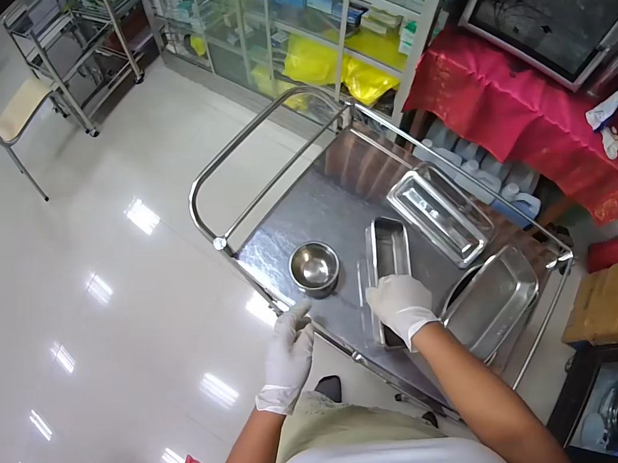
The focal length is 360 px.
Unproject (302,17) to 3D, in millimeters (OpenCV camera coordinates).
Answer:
(-81, -867, 1298)

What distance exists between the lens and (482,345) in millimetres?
566

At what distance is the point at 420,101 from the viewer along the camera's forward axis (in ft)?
3.500

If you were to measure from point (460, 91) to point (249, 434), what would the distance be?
0.985 meters

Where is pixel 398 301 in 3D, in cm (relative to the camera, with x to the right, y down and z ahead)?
(12.0, 9.6, 47.5)

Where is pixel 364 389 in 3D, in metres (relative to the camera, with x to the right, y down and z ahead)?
(0.182, 0.590, 1.244)

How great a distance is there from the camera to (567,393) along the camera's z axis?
3.492 ft

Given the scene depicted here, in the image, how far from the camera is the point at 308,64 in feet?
4.286

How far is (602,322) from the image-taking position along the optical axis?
1.009m

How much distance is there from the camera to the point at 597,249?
127.4cm

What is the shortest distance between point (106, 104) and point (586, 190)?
2434 millimetres

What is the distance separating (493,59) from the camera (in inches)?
33.90

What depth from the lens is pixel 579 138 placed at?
0.771 metres

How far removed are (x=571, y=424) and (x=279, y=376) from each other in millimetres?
1173

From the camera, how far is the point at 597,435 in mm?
827
